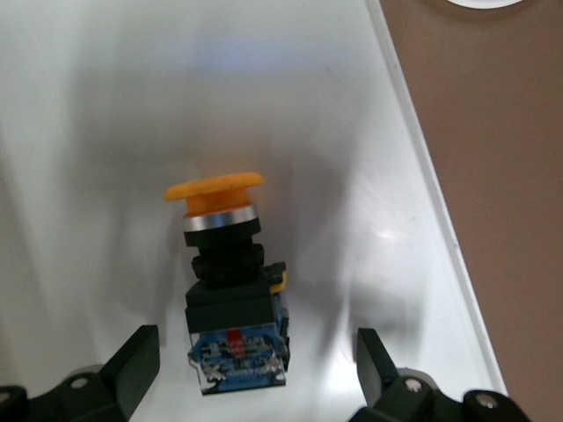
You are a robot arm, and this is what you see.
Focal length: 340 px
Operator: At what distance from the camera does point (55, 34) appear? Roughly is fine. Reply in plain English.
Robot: About 16cm.
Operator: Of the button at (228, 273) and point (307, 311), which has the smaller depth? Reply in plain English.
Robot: It looks like the button at (228, 273) is nearer.
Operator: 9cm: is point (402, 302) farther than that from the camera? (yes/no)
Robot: Yes.
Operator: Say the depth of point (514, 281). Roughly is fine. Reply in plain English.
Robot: Approximately 35cm.
